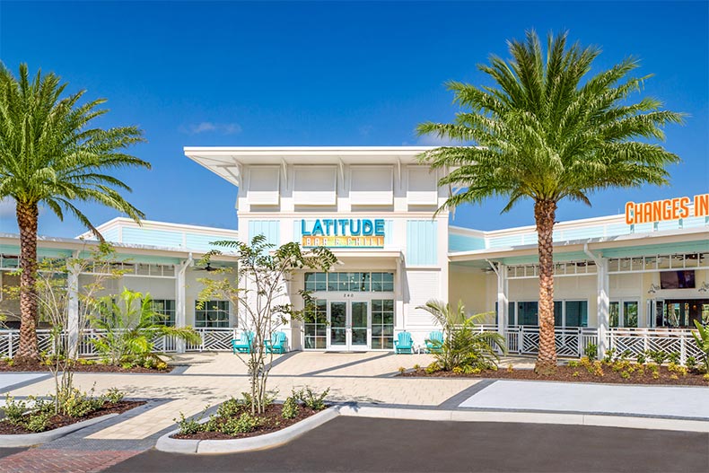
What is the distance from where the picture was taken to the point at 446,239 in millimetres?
22734

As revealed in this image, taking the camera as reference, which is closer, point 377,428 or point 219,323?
point 377,428

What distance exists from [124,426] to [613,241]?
14121 millimetres

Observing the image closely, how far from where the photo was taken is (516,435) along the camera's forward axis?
9.05 metres

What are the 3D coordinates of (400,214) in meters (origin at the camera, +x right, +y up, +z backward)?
(1.74, 0.81, -22.66)

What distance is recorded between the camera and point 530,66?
597 inches

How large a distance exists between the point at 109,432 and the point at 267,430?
2.49 m

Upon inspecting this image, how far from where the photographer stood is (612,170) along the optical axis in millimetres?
15023

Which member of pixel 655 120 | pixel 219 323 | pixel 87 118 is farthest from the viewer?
pixel 219 323

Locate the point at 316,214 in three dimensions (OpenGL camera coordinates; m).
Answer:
(-1.45, 0.85, -22.81)

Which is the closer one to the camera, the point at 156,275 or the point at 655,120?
the point at 655,120

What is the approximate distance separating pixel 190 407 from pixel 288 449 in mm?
3814

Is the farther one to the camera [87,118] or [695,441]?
[87,118]

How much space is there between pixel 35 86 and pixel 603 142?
50.9ft

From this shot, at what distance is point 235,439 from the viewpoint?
8352 mm

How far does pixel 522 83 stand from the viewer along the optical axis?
1546 centimetres

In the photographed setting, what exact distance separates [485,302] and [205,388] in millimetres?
16681

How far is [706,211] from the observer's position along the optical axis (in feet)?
60.0

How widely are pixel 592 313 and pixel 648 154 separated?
952 cm

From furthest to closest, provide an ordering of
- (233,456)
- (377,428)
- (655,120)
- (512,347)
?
(512,347)
(655,120)
(377,428)
(233,456)

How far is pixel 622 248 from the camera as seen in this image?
1816 cm

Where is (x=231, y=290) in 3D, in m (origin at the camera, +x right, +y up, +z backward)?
(-2.09, -0.92, -10.29)

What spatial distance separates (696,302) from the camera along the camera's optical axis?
20219 millimetres
